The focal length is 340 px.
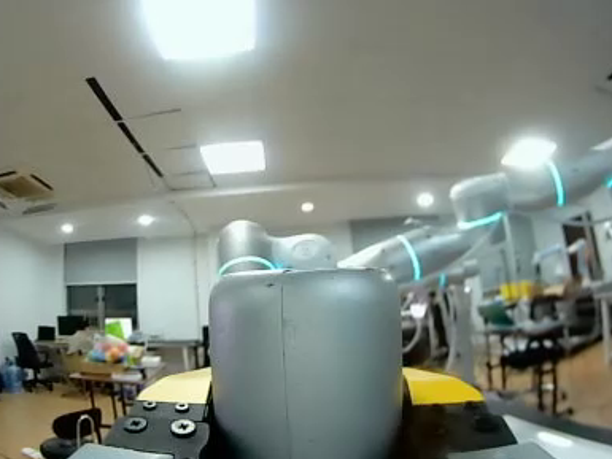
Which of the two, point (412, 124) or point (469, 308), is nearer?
point (469, 308)

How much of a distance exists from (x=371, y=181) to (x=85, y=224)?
13.601 feet

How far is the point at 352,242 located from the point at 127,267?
355.5cm

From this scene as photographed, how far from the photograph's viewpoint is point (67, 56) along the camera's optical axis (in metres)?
1.523

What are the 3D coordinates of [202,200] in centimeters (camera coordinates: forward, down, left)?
(408.9, -35.7, 129.9)

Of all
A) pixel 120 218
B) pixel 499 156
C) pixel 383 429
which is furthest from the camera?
pixel 120 218

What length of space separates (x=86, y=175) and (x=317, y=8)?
2909mm

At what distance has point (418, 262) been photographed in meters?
0.605

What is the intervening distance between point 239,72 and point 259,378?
236.5 cm

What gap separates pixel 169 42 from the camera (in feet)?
5.263

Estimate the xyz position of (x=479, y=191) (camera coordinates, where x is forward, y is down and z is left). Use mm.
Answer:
(621, -78, -353)

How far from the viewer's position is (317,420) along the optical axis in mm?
70

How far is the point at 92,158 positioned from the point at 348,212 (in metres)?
3.627

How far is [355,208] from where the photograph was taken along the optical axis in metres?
5.024

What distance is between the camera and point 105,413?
8.816 ft

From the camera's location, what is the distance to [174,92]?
217.7cm

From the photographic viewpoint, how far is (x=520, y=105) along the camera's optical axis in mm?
2634

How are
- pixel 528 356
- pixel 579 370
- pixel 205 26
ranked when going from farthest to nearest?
pixel 579 370 > pixel 528 356 > pixel 205 26

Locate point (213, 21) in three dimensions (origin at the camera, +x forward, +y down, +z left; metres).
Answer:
(1.538, -1.135, 0.512)

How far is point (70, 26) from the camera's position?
1.316 metres

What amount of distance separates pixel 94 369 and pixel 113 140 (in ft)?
6.372

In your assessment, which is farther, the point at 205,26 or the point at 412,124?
the point at 412,124

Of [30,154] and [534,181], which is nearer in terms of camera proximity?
[534,181]
